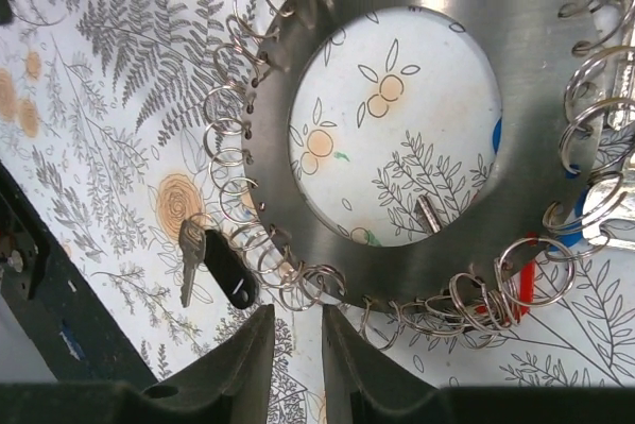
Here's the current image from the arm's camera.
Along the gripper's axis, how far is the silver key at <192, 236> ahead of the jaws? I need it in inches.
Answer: 3.0
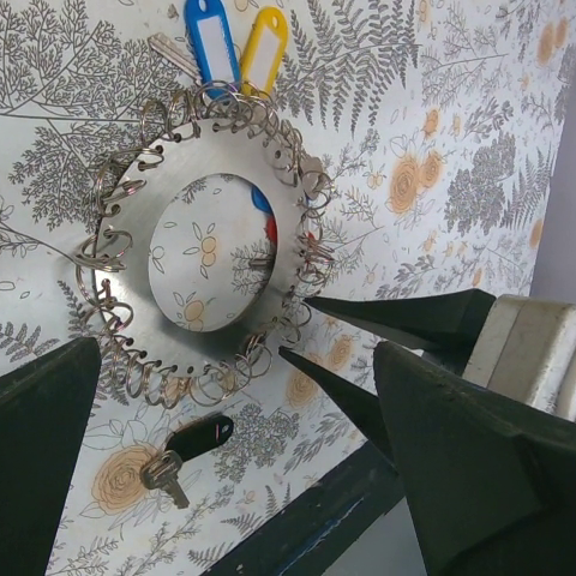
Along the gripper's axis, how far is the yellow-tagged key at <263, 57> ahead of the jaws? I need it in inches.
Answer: 6.5
